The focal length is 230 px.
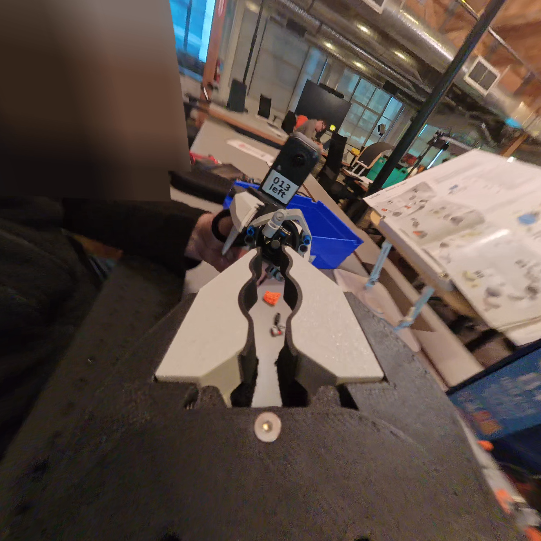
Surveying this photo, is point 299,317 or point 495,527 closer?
point 495,527

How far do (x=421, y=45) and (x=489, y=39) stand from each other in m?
1.375

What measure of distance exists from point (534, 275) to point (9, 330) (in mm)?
600

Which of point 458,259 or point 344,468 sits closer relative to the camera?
point 344,468

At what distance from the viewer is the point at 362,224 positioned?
3227 mm

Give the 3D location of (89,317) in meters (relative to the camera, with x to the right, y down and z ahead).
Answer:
(-0.207, 0.054, 0.260)

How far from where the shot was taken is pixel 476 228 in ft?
1.324

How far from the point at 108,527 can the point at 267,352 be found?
0.315 meters

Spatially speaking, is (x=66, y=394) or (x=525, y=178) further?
(x=525, y=178)

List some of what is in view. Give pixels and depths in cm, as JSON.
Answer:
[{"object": "tabletop", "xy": [268, 377], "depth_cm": 31.1}]

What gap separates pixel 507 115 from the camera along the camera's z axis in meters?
4.713

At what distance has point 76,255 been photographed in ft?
0.864

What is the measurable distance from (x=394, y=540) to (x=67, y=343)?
1.016ft

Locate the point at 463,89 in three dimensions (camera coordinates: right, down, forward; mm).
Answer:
(3718, -3480, 4363)

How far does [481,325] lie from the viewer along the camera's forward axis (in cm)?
232.0

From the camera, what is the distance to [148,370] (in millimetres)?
64

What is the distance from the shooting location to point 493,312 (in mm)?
308

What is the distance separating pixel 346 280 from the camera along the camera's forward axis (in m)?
0.589
